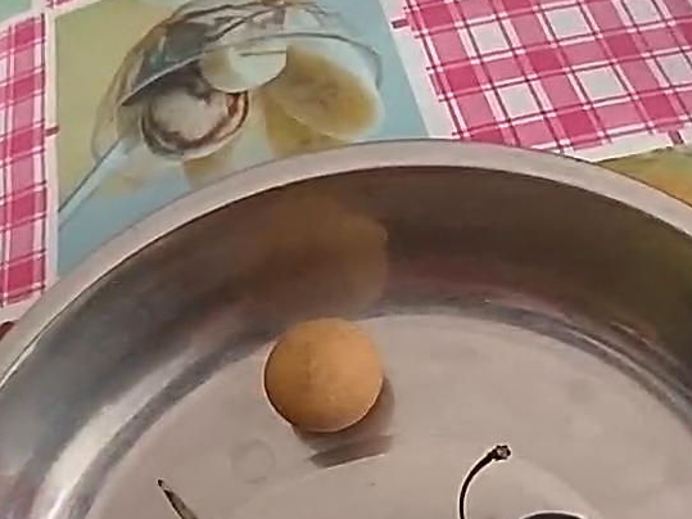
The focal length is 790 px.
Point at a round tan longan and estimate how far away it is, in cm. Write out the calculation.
Pixel: (324, 375)
Edges: (263, 377), (385, 377)
Apparent span = 385 - 263 = 122 px
Real span: about 2.7 cm
Distance from the camera = focal length * real span / apparent span = 790 * 2.7 / 122 = 17.5 cm
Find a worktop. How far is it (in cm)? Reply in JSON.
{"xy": [543, 0], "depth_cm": 22.2}
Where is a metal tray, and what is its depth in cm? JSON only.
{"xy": [543, 229], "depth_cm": 17.1}
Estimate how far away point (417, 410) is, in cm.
18.4
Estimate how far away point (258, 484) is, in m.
0.19
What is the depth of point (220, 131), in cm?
22.9
